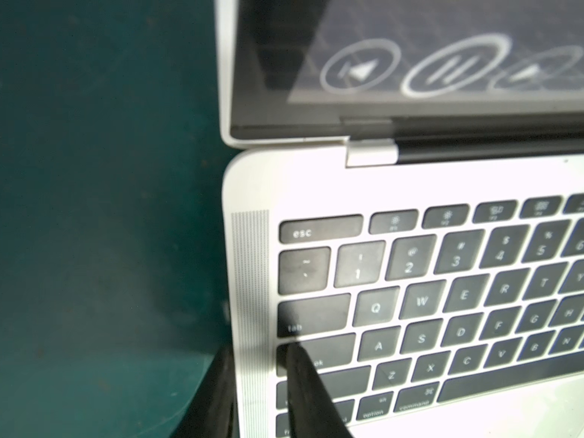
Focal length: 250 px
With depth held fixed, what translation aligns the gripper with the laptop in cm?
4.8 centimetres right, then 6.3 centimetres up
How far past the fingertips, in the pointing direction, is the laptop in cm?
0.8 centimetres
